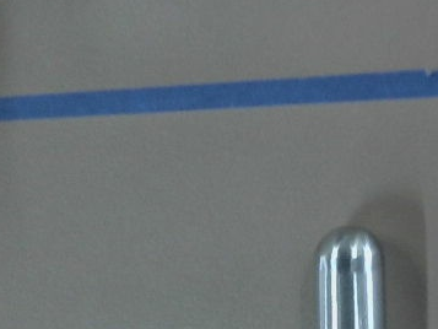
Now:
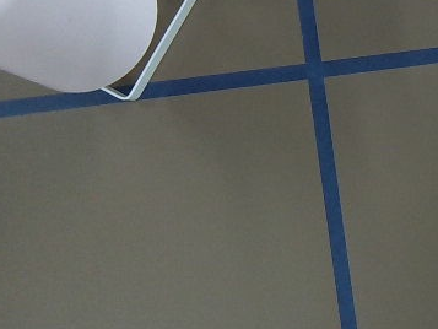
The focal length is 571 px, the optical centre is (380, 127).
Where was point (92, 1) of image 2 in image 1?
out of view
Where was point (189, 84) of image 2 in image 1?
out of view
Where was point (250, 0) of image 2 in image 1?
out of view
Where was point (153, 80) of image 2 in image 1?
out of view
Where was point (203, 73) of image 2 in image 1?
out of view
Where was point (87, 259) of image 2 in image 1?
out of view
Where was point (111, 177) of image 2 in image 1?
out of view
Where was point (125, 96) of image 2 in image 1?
out of view
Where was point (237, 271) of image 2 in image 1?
out of view
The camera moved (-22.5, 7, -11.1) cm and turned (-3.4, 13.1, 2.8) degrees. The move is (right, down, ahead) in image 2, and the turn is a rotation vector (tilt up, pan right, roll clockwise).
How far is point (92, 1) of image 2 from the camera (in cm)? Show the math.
Match in image 1: out of view, so can't triangulate
Depth: about 22.5 cm
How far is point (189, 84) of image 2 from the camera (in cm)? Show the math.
Match in image 1: out of view, so can't triangulate
Depth: about 35.3 cm
